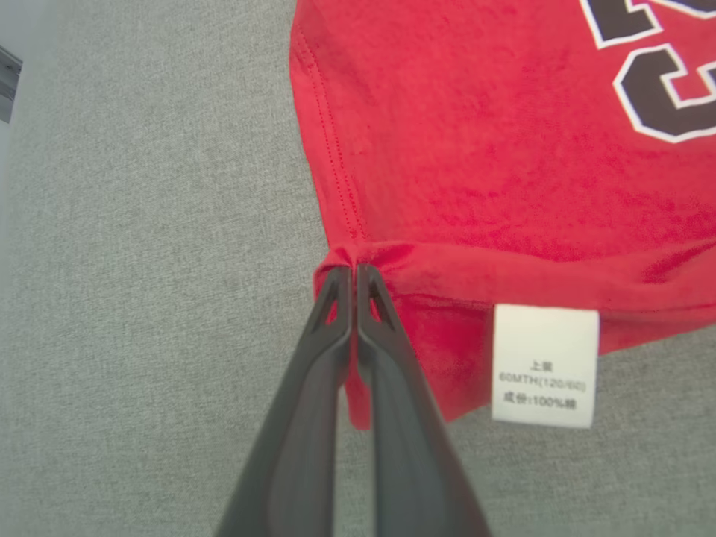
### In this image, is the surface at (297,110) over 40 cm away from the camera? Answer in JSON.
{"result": false}

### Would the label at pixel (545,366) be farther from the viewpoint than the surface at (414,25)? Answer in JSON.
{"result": false}

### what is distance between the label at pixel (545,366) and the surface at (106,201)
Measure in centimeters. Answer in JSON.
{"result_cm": 23.3}

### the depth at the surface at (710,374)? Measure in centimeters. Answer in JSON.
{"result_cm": 13.5}

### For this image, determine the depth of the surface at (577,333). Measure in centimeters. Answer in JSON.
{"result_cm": 10.3}

